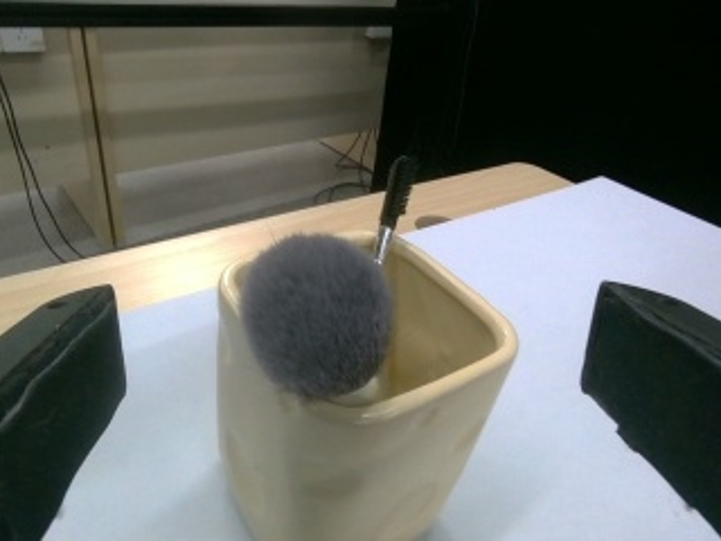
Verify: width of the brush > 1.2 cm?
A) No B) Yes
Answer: B
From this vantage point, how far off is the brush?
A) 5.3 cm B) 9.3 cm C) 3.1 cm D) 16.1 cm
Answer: B
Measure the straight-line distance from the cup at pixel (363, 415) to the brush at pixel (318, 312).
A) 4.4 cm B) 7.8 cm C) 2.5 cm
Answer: A
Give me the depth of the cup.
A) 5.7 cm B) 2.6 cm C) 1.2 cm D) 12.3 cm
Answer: D
